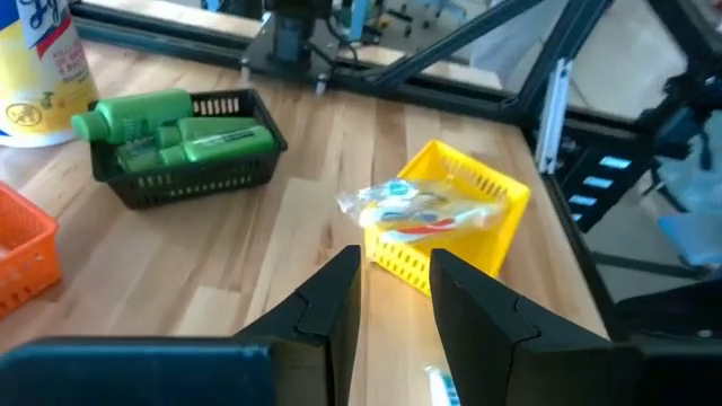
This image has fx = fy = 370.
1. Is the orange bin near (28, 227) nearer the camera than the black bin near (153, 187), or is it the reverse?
the orange bin
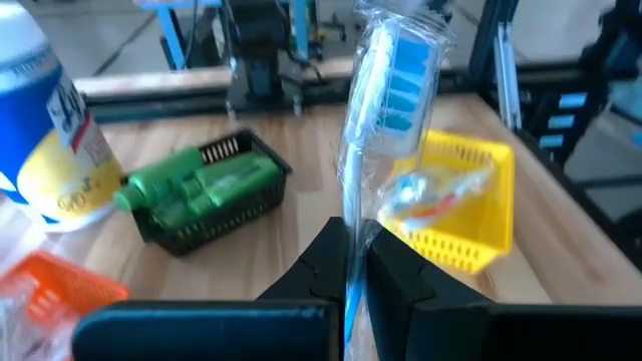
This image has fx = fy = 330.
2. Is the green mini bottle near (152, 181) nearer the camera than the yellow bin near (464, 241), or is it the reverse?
the yellow bin
